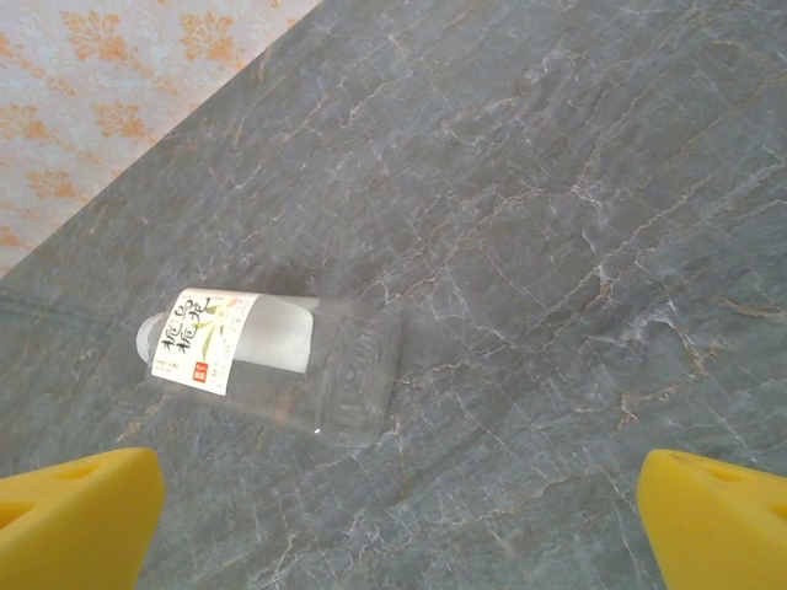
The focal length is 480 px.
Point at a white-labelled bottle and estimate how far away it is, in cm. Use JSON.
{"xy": [264, 357], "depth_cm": 24.0}
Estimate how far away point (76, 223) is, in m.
0.578
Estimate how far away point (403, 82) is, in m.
0.325
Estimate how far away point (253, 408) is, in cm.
23.7
